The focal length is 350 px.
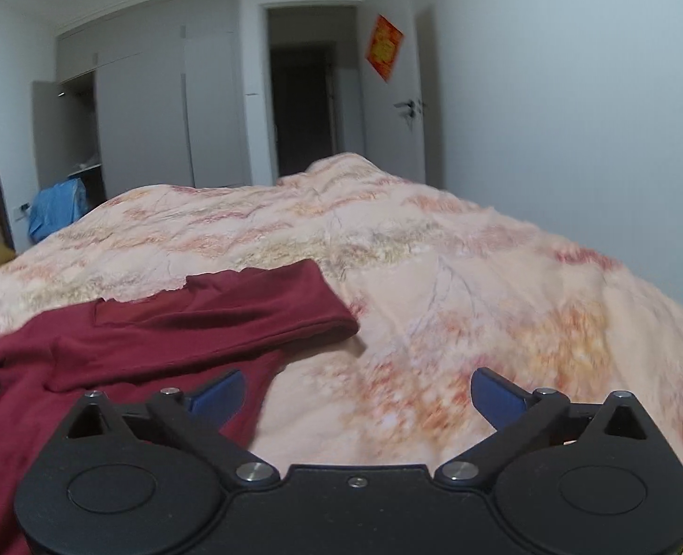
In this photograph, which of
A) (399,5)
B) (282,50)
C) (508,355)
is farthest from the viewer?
(282,50)

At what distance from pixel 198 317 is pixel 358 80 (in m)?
4.195

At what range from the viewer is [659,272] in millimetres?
985

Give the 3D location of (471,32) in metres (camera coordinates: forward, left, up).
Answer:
(1.788, -0.828, 1.633)

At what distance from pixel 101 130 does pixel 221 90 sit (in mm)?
1125

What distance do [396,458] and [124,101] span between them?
3.239 m

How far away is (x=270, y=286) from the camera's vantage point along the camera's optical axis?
1.310ft

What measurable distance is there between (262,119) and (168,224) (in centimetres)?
198.9

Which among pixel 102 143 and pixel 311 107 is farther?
pixel 311 107

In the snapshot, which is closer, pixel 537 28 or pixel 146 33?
pixel 537 28

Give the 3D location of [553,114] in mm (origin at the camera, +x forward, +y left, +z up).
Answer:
(1398, -1054, 838)

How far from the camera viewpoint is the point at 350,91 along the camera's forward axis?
12.583 feet

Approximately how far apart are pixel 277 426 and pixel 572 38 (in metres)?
1.855

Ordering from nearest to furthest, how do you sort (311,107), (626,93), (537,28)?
(626,93), (537,28), (311,107)

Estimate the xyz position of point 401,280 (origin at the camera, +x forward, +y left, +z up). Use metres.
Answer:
(0.447, -0.077, -0.004)

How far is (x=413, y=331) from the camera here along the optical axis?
1.106 ft

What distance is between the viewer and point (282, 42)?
3.397m

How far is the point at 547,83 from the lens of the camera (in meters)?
1.365

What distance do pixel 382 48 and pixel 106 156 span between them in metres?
2.424

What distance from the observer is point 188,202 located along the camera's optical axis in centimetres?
135.6

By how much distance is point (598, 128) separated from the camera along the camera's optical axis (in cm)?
115.0

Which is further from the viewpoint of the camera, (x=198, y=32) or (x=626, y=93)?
(x=198, y=32)

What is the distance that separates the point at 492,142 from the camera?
195.8 centimetres
